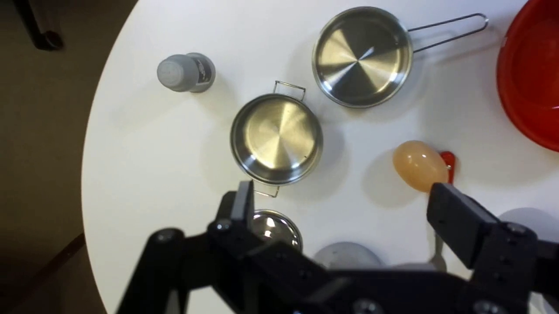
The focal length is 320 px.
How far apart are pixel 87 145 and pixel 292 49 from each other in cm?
29.2

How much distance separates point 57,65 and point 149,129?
105.4 centimetres

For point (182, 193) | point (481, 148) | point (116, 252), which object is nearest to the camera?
point (481, 148)

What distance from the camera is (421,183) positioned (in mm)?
324

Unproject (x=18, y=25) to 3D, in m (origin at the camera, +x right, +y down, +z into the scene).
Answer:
(-0.948, -0.480, 1.161)

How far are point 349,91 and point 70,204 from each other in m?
1.375

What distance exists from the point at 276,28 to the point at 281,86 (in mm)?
63

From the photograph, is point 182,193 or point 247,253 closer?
point 247,253

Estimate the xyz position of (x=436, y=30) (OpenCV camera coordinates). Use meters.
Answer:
(0.161, -0.132, 0.331)

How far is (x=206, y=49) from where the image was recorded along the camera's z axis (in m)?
0.374

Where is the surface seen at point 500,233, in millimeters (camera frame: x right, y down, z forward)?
(77, 27, 113)

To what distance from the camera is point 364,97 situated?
1.112 feet

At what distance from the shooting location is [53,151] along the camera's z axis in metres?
1.268

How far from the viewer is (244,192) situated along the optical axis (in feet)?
0.467

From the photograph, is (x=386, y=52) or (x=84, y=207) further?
(x=84, y=207)

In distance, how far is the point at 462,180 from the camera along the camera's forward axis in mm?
358

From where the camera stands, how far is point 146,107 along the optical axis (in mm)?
396

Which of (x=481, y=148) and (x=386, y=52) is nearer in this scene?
(x=386, y=52)

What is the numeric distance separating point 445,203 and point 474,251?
2.5cm

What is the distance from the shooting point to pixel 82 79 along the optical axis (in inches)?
46.11

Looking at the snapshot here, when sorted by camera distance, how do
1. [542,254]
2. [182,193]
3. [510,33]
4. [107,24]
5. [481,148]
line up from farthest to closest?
[107,24] > [182,193] > [481,148] > [510,33] > [542,254]

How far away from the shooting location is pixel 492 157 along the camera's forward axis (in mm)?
348

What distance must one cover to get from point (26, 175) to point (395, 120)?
1.517 meters
